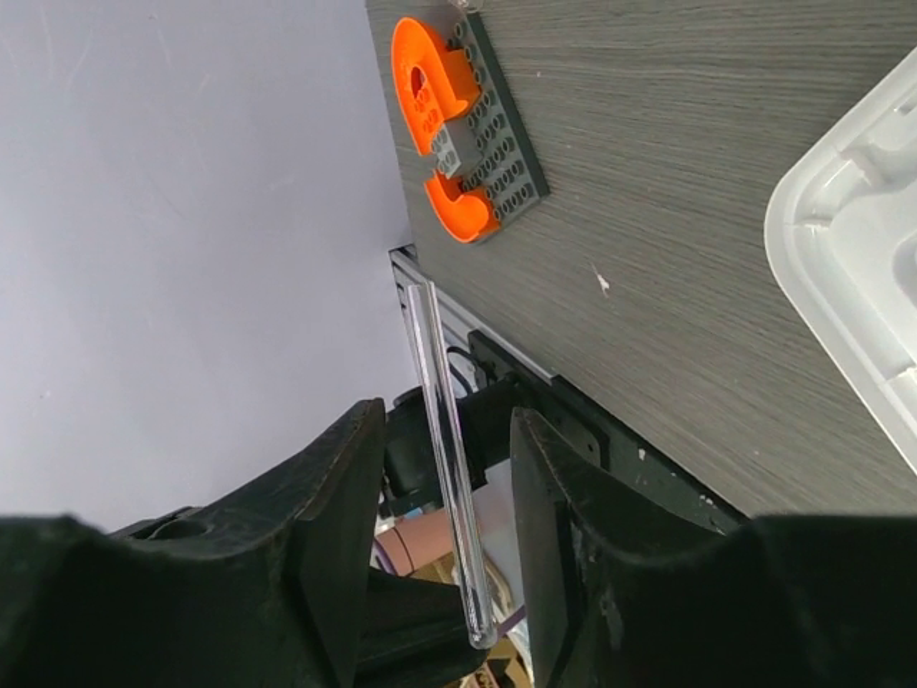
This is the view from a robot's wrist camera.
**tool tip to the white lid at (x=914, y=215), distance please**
Something like 16.7 cm.

